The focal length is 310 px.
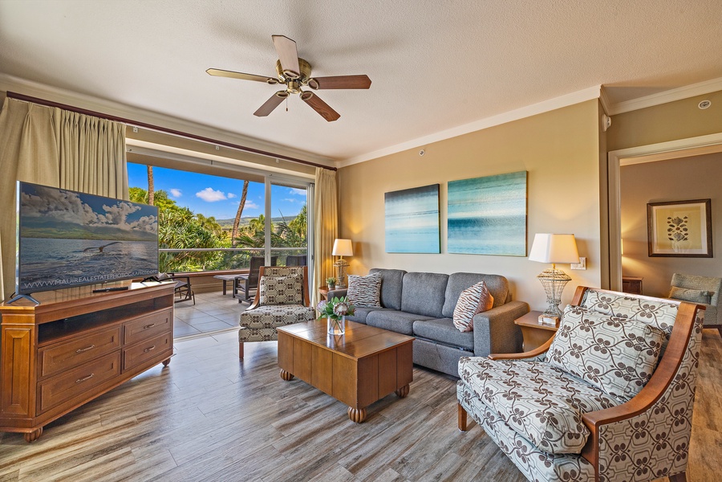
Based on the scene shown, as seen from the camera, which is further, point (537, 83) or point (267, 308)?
point (267, 308)

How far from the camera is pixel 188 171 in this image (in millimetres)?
4398

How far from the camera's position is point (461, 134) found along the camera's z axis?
3848 millimetres

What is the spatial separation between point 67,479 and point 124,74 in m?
2.93

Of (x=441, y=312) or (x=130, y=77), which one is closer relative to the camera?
(x=130, y=77)

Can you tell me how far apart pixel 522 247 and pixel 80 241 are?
409cm

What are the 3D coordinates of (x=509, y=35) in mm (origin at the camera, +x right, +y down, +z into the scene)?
(1047, -1449, 2172)

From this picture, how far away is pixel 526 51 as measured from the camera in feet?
7.70

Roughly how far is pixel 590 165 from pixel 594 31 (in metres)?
1.20

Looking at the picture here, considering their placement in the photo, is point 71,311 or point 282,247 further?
point 282,247

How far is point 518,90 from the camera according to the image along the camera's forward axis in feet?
9.62

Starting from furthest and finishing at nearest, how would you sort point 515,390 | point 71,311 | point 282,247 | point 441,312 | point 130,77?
point 282,247 → point 441,312 → point 130,77 → point 71,311 → point 515,390

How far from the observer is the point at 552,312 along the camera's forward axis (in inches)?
108

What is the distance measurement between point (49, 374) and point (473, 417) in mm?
2772

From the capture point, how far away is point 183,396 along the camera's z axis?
2533mm

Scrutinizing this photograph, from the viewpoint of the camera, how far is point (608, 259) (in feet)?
10.0

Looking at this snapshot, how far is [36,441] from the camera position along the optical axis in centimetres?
197

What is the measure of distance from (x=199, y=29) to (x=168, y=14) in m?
0.19

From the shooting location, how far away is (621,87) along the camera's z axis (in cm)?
283

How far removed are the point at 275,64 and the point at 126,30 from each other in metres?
1.00

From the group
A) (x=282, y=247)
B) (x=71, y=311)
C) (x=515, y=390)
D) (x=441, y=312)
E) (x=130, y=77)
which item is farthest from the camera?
(x=282, y=247)

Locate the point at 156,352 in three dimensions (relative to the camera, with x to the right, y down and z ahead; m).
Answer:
(-1.98, 1.07, 2.96)

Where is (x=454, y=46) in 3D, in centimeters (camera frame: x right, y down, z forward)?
(70, -145, 230)
